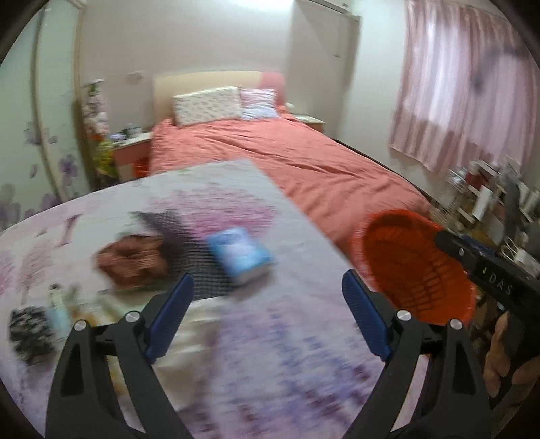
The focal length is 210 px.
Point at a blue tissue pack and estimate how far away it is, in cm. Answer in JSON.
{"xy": [240, 255], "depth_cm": 22.6}
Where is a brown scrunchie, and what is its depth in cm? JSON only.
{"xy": [132, 260], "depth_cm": 16.8}
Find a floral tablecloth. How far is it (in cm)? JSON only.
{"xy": [287, 365], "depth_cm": 15.3}
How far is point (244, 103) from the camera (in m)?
1.924
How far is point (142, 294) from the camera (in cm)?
16.8
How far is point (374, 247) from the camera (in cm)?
39.6
